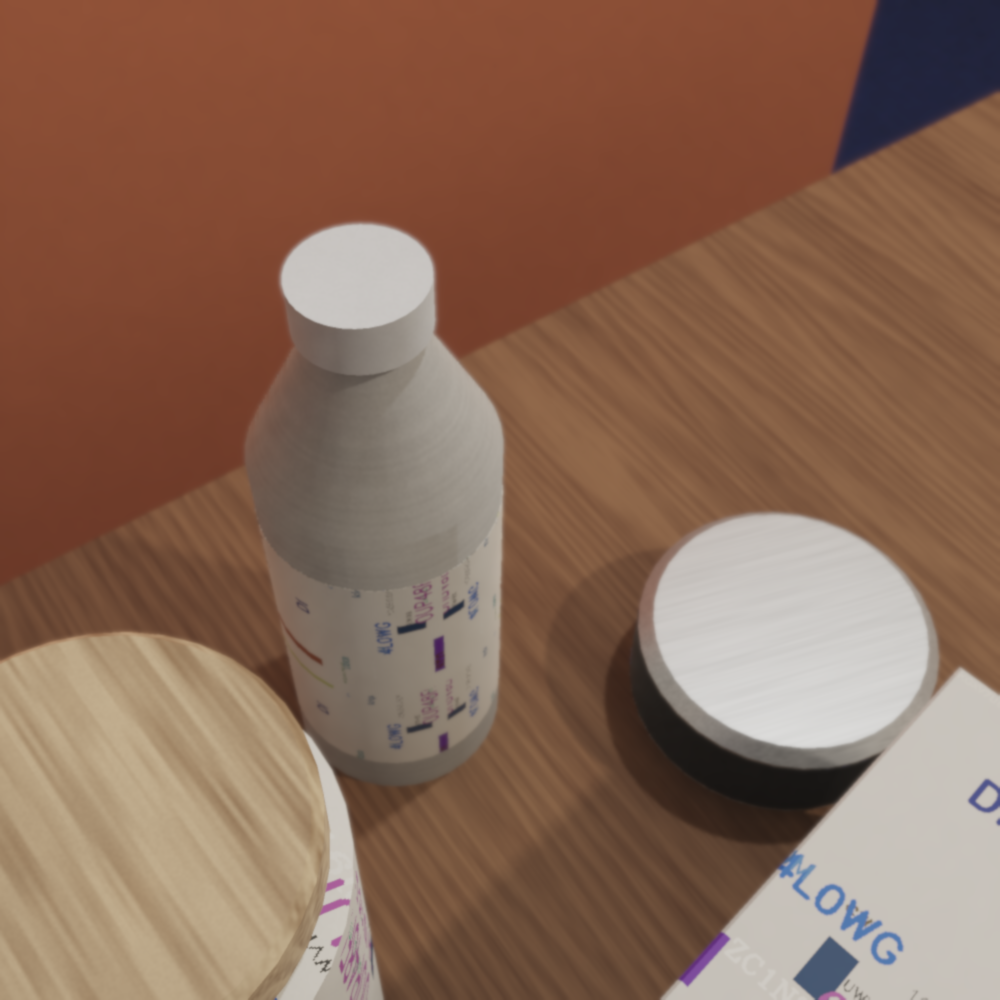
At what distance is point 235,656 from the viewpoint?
401 mm

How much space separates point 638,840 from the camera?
36.6 cm

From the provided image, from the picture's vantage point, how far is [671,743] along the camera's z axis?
1.212ft

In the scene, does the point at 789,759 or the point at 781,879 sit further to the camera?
the point at 789,759

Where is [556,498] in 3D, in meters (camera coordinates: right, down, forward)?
(0.019, -0.001, 0.439)

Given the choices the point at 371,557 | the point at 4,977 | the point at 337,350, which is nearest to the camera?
the point at 4,977

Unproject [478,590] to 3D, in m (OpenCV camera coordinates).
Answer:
(-0.005, 0.022, 0.317)

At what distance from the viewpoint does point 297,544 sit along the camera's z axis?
28.8 centimetres

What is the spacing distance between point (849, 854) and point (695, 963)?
0.04 m

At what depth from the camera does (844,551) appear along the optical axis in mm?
384

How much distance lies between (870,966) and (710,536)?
15.4 cm

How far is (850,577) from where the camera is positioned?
0.38 m

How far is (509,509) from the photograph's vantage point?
0.44 metres

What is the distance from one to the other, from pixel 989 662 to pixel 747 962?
18.3cm

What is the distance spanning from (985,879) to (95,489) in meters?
0.50

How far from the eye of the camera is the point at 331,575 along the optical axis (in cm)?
29.2

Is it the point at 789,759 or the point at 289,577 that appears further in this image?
the point at 789,759

